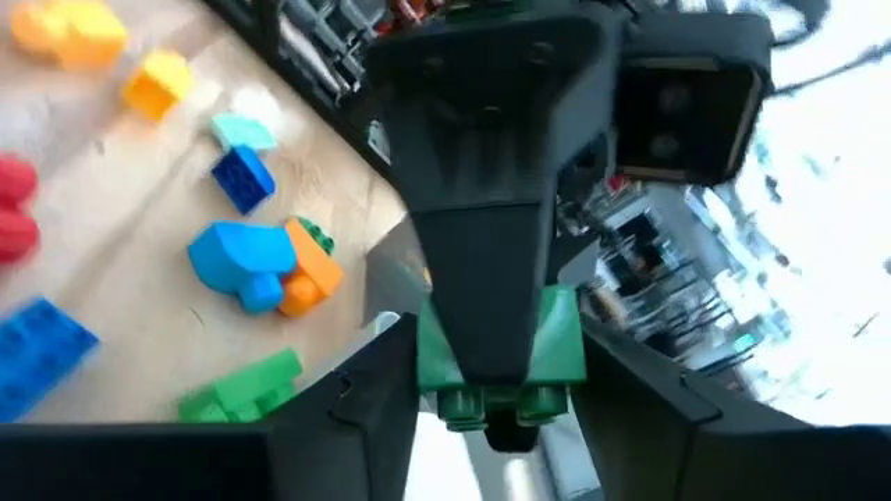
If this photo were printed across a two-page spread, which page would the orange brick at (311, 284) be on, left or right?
Left.
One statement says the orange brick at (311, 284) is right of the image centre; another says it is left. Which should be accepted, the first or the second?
The second.
